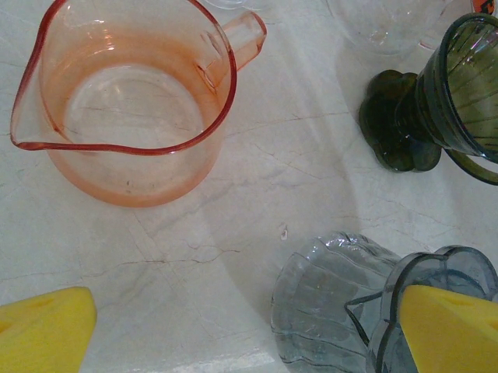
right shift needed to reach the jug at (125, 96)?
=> No
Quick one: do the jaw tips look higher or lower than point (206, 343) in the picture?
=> Higher
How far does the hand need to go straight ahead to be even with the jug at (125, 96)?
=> Approximately 5.3 in
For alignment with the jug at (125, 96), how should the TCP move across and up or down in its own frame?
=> Left 3.1 in; up 1.5 in
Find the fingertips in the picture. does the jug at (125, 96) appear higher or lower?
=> Higher
